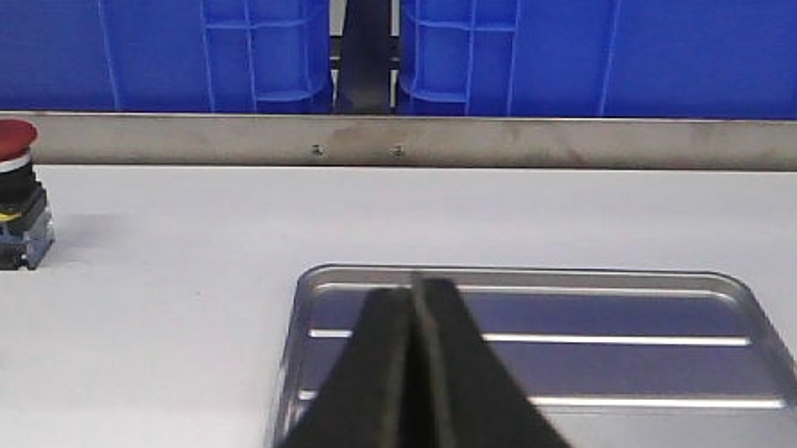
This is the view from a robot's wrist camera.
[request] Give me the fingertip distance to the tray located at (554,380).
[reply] 31.1 cm.
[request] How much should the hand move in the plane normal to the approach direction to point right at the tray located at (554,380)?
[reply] 6.8 cm right / 18.7 cm down.
